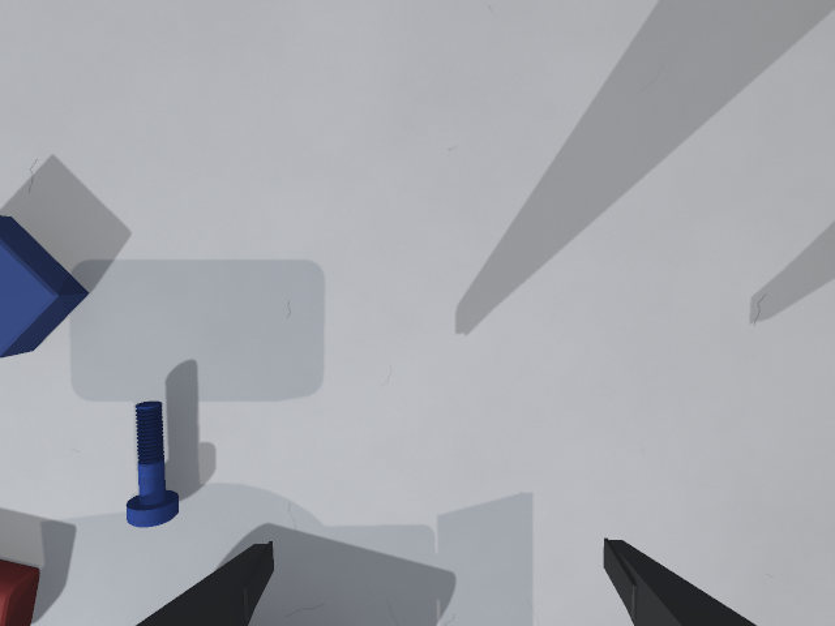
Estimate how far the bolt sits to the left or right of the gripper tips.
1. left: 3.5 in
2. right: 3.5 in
1
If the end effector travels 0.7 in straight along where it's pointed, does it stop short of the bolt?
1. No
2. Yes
2
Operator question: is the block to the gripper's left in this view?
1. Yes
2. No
1
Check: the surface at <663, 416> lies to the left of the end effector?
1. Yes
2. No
2
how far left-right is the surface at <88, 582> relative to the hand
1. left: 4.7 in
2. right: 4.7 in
1
